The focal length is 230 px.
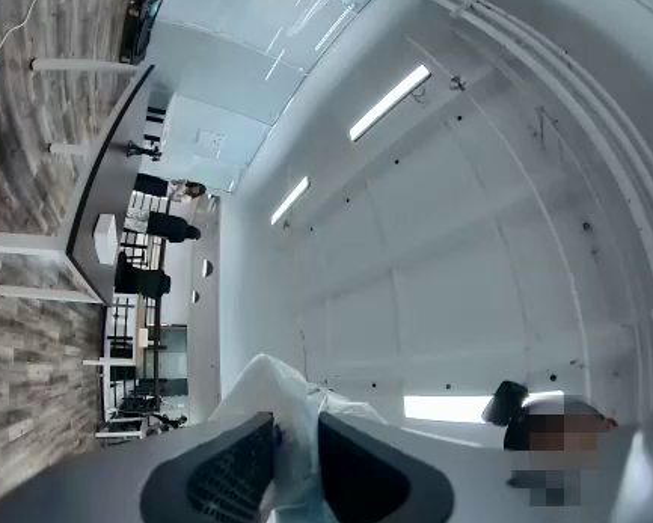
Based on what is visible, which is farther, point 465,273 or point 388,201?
point 388,201

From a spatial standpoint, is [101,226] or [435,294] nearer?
[101,226]

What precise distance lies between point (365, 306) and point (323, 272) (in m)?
1.184

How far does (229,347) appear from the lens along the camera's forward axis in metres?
3.895

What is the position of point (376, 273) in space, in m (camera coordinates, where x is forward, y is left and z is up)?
(3.310, -0.720, -0.165)

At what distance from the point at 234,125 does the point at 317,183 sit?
1844mm

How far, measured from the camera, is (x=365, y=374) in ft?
9.938

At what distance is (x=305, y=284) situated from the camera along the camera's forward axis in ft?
14.959

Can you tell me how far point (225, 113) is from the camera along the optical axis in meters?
3.217

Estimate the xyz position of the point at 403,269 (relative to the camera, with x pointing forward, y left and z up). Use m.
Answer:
(2.988, -1.011, -0.083)

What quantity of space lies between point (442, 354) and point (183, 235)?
3.760 metres

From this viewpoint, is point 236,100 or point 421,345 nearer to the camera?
point 421,345

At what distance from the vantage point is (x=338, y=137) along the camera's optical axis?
4.081 m

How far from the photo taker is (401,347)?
273.8cm

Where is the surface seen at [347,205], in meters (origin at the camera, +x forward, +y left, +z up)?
(3.997, -0.369, 0.966)

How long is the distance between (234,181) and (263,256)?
1.806m

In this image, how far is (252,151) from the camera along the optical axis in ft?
13.322

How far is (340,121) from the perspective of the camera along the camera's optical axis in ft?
12.352

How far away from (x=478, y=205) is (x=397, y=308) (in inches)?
61.23

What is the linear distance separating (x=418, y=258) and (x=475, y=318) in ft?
3.272

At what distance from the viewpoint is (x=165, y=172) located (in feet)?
12.903

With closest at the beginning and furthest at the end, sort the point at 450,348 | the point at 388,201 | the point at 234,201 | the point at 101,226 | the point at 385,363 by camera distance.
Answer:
1. the point at 101,226
2. the point at 450,348
3. the point at 385,363
4. the point at 388,201
5. the point at 234,201

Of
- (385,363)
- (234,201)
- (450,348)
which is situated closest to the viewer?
(450,348)
